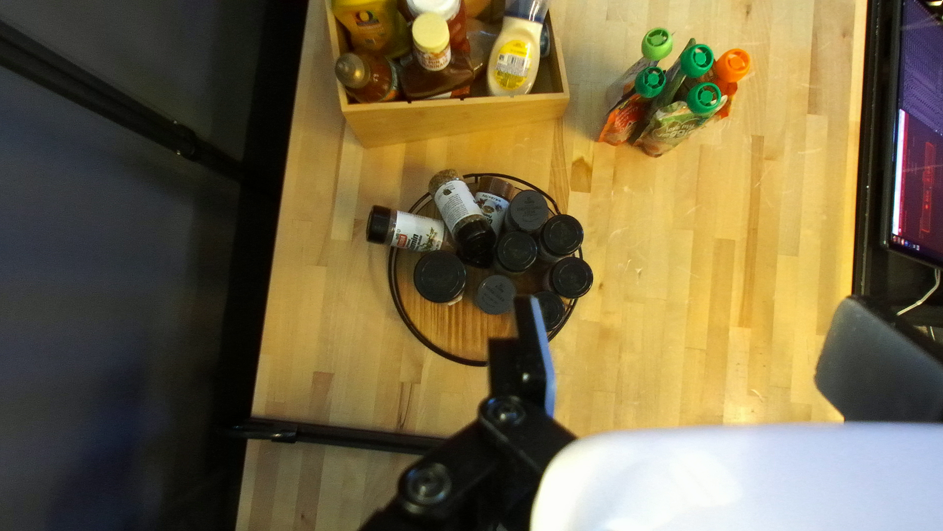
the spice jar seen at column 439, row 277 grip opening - 55 millimetres
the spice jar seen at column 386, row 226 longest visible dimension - 90 millimetres
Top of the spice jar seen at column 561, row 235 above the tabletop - 134 millimetres
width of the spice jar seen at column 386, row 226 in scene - 42 millimetres
